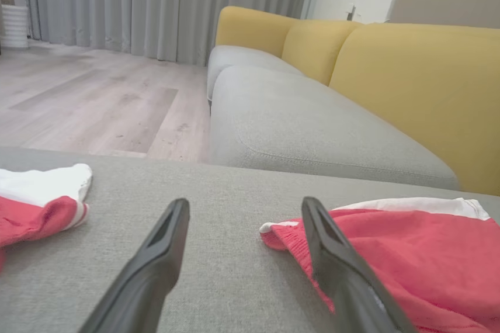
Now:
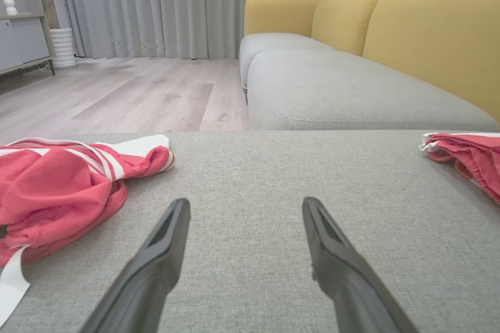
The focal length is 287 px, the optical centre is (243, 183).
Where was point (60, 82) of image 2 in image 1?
[5, 64]
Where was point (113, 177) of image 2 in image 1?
out of view
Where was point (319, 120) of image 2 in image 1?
[282, 156]
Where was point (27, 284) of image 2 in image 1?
out of view
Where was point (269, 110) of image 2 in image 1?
[230, 135]
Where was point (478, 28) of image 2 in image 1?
[443, 79]
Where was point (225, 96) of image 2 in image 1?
[188, 104]
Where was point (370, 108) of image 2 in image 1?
[336, 148]
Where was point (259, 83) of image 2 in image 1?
[223, 101]
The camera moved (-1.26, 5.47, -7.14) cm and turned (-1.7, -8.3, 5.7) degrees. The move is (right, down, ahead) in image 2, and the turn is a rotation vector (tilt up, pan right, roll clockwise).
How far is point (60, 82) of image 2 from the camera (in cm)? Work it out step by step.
Match in image 1: (5, 64)
Lens distortion: too large to triangulate
Depth ~ 229.2 cm
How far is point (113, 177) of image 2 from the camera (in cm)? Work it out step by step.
Match in image 1: out of view, so can't triangulate
Depth ~ 26.5 cm
